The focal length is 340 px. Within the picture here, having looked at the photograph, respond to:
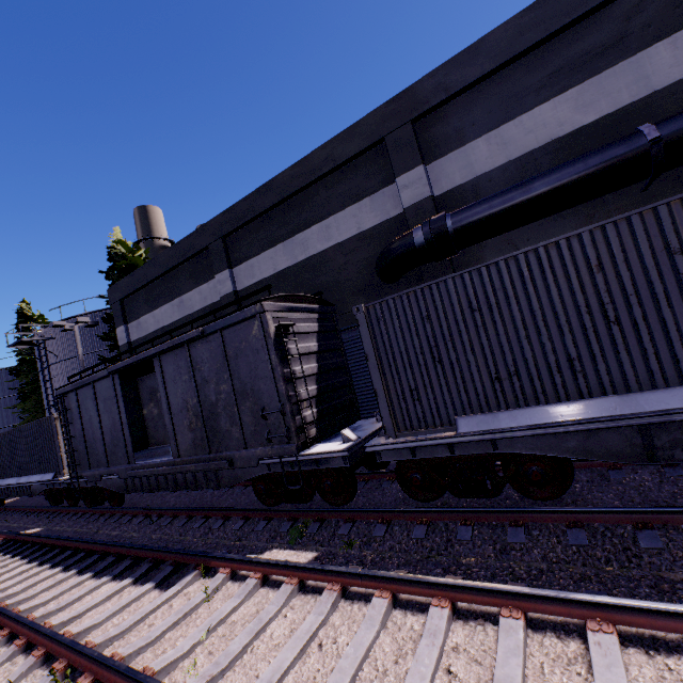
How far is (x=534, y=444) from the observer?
5.25 metres

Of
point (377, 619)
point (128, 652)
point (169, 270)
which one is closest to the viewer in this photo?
point (377, 619)

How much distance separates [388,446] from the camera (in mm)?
6352

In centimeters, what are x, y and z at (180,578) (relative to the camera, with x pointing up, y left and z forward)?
(-438, 297, 630)

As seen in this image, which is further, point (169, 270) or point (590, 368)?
point (169, 270)

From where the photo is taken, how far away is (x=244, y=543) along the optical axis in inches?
291

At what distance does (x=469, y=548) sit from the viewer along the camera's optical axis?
17.1 feet

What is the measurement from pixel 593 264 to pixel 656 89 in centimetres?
674

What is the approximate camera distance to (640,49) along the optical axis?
798cm

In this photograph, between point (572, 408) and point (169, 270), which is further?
point (169, 270)

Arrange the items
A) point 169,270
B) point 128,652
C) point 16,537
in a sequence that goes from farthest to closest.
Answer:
point 169,270 > point 16,537 > point 128,652

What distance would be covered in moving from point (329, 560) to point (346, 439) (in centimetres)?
220

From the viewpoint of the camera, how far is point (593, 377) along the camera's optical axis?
4.92 meters

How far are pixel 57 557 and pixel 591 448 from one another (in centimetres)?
1270

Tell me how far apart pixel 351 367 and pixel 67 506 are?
1338cm

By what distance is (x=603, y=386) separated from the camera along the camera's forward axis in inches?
191

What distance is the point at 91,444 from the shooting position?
11945 millimetres

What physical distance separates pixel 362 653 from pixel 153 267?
18.7m

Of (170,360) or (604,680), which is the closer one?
(604,680)

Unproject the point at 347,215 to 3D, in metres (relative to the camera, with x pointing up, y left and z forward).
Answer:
(4.49, -0.21, 12.12)

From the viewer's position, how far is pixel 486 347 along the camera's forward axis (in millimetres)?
5602

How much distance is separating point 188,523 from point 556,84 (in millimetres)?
15168

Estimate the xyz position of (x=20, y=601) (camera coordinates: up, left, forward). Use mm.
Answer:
(-5234, 6460, 6879)
